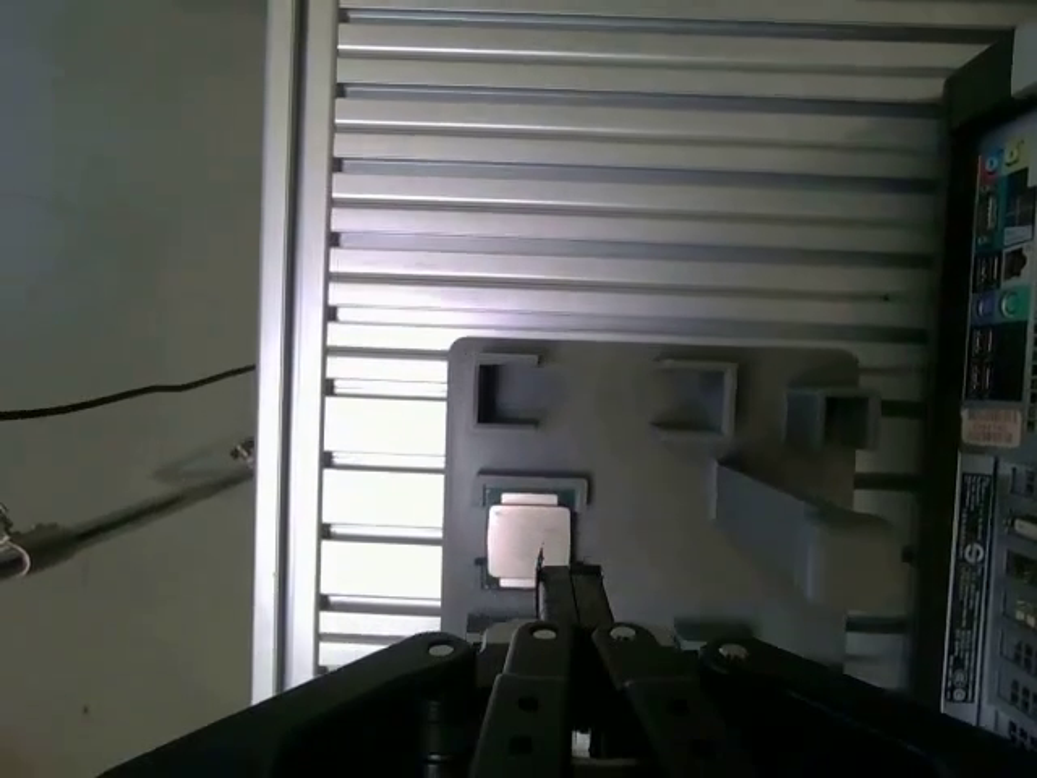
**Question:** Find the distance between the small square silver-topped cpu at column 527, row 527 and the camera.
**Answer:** Looks like 12.8 inches.

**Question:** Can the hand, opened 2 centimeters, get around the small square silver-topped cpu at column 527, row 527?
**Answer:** no

